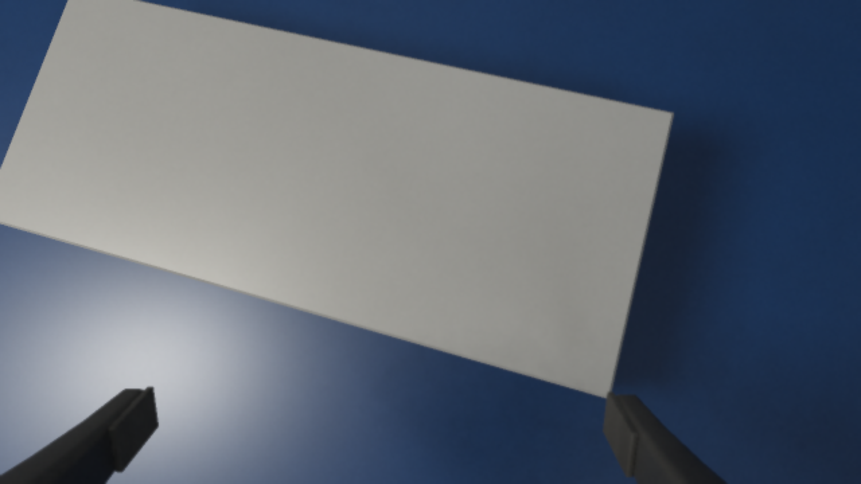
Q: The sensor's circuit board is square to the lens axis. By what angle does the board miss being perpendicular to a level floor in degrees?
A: 79°.
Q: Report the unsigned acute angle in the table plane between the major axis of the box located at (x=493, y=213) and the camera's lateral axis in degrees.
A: 16°.
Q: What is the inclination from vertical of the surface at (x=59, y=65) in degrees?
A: 90°.
